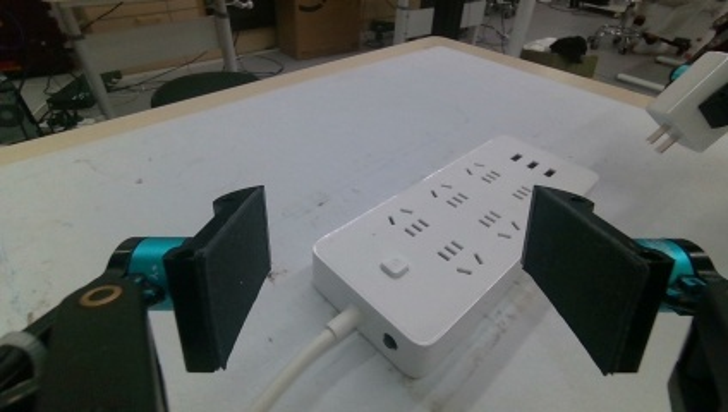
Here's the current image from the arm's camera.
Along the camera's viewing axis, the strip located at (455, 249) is 21 centimetres out.
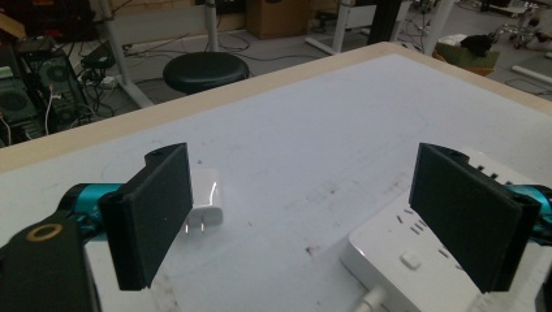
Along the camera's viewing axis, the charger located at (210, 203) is 24 centimetres out.
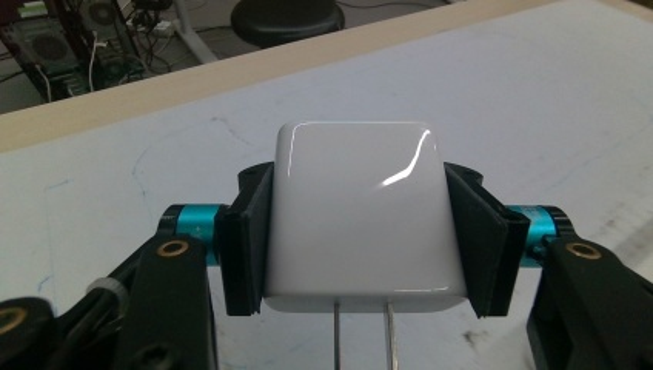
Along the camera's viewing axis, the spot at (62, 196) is 21 centimetres out.
